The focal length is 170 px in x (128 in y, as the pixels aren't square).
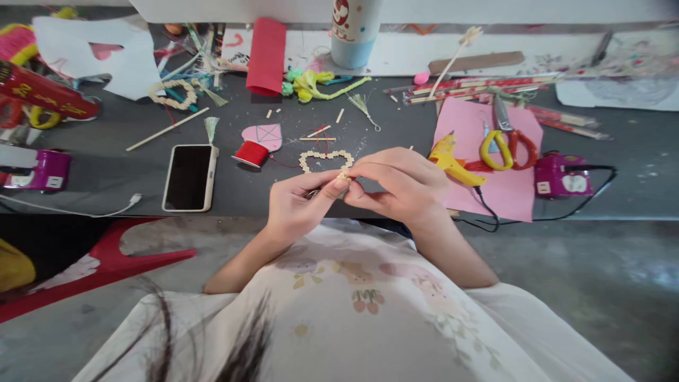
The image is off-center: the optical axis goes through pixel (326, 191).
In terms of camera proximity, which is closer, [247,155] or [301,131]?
[247,155]

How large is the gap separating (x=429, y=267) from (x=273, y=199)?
0.672 feet

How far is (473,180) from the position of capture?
305mm

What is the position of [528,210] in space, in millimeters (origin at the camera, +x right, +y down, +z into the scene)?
(391, 49, 325)

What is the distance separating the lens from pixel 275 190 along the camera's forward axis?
0.159m

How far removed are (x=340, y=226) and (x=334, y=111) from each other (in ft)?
1.038

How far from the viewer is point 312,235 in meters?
0.282

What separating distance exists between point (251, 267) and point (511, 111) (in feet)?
1.930

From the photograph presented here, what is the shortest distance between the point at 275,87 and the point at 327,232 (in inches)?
14.77

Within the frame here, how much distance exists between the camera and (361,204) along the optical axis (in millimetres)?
157

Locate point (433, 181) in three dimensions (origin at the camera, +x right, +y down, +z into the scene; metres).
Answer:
(0.080, -0.009, 0.126)

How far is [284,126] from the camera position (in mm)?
337

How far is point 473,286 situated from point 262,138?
0.450 m

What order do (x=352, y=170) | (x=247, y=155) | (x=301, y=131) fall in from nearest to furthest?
1. (x=352, y=170)
2. (x=247, y=155)
3. (x=301, y=131)

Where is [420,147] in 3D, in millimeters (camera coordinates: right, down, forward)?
(188, -115, 333)

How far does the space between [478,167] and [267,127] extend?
1.395 ft

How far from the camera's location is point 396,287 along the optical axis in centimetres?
16.6

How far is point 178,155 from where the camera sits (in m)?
0.320

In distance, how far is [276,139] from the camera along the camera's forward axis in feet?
1.082

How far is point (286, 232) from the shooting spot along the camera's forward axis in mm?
167

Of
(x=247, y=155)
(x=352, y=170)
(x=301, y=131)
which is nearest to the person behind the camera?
(x=352, y=170)

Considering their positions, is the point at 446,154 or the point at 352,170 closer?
the point at 352,170
